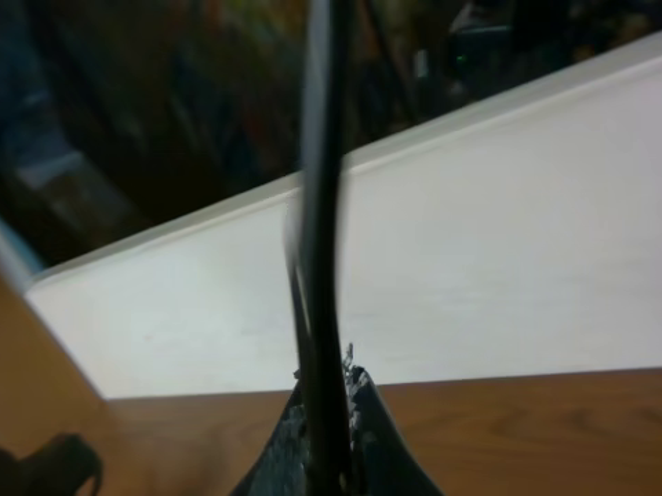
**Question:** Camera-to-point at (494, 120) range?
A. 0.500 m
B. 1.068 m
**Answer:** A. 0.500 m

**Question:** How far is the point at (413, 383) from where the picture was taken?
A. 0.418 m
B. 0.731 m
C. 2.239 m
D. 1.279 m
**Answer:** B. 0.731 m

**Question:** What's the as-the-crow-flies distance from the point at (484, 385) to the point at (131, 159)?
A. 0.723 m
B. 0.409 m
C. 1.277 m
**Answer:** C. 1.277 m

